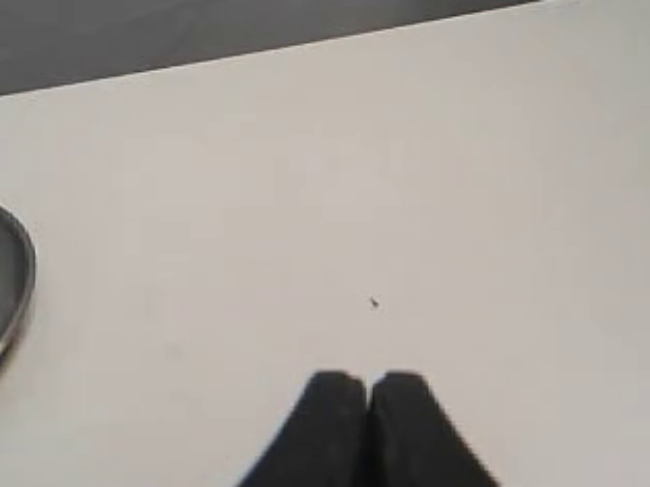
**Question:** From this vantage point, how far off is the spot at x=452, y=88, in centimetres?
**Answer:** Somewhere near 59.7 cm.

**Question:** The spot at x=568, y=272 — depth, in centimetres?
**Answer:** The camera is 43.3 cm from the spot at x=568, y=272.

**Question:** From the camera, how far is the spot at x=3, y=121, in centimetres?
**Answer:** I'd say 66.4 cm.

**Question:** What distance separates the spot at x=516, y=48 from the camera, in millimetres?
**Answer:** 623 mm or so.

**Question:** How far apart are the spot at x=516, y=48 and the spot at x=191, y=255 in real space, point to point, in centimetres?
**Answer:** Estimated: 25.7 cm.

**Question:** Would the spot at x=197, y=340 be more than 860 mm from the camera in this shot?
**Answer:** Nope.

